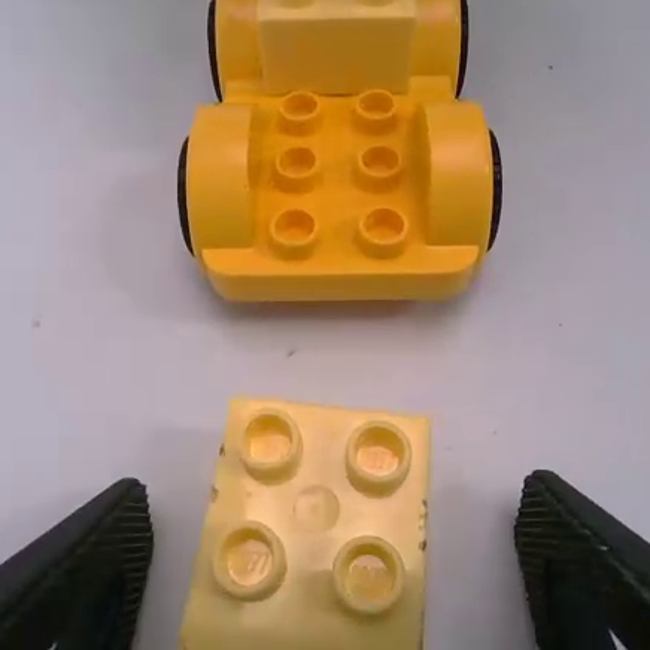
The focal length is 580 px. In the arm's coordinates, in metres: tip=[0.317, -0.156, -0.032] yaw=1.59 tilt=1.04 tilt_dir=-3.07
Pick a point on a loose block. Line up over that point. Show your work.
Loose block: at (318, 507)
Spot straight below the gripper: (336, 509)
Error right in the image ≈ -0.001 m
Error up in the image ≈ -0.003 m
Image right, in the arm's axes = (cos(yaw), sin(yaw)) = (cos(1.59), sin(1.59)) = (-0.019, 1.000)
Image up, in the arm's axes = (-sin(yaw), cos(yaw)) = (-1.000, -0.019)
Move = error right * image right + error up * image up = -0.001 * (-0.019, 1.000) + (-0.003) * (-1.000, -0.019) = (0.003, -0.001) m
New position = tip + move = (0.317, -0.156) + (0.003, -0.001) = (0.320, -0.157) m
Distance to move = sqrt(0.003^2 + (-0.001)^2) = 0.003 m
Lined up already (within 0.02 m)? 0.003 < 0.02, so yes
